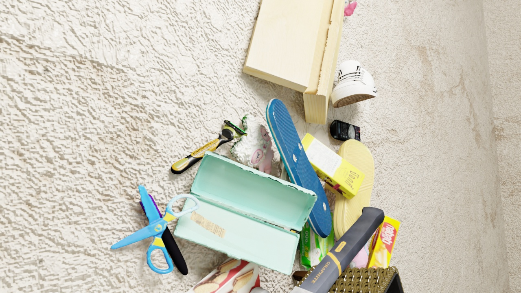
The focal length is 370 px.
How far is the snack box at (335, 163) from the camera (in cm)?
75.7
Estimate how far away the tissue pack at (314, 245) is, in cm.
76.9
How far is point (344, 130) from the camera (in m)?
0.896
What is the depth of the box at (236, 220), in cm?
55.8
